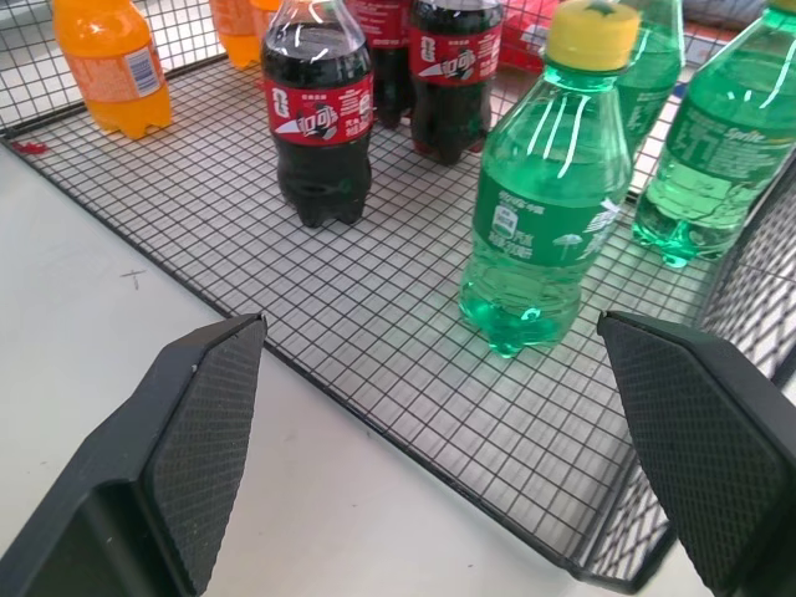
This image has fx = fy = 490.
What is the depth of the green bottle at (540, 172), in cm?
20.0
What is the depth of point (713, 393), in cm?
6.8
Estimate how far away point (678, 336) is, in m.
0.078
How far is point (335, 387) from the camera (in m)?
0.249
